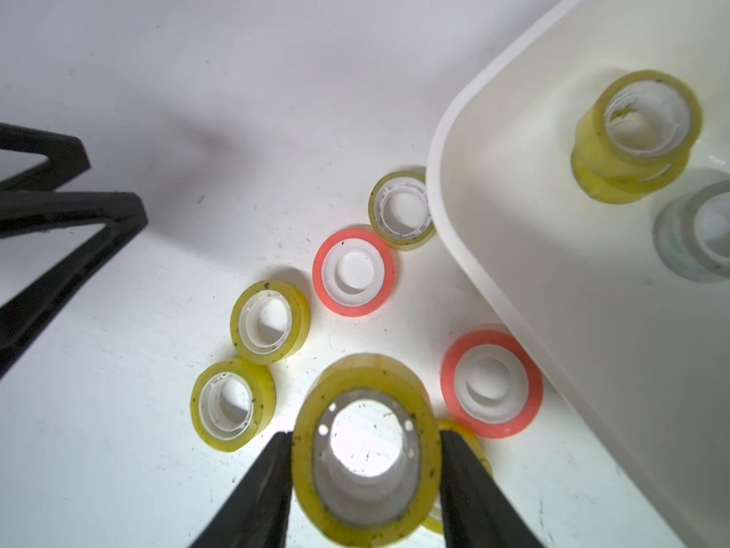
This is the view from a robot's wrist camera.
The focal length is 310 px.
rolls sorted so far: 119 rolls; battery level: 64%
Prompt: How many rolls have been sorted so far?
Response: 119 rolls

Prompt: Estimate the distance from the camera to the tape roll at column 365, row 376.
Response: About 0.082 metres.

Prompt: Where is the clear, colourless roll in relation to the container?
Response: The clear, colourless roll is inside the container, next to a yellowish one.

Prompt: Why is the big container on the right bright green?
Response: The container isn't green; it is white.

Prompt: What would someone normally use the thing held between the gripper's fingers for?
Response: It is normally used for sticking things together or sealing packages.

